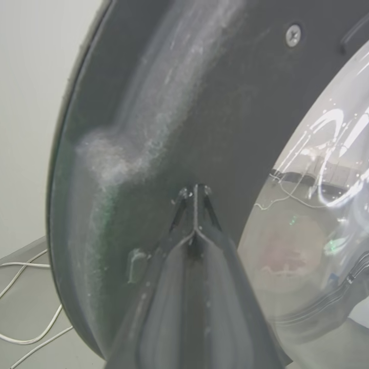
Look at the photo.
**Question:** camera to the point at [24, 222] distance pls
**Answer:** Roughly 80.9 centimeters.

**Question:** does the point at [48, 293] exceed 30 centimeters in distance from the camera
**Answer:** Yes

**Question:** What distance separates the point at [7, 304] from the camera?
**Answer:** About 72.6 centimeters.

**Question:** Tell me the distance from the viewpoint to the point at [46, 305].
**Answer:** 71.4 centimeters from the camera.

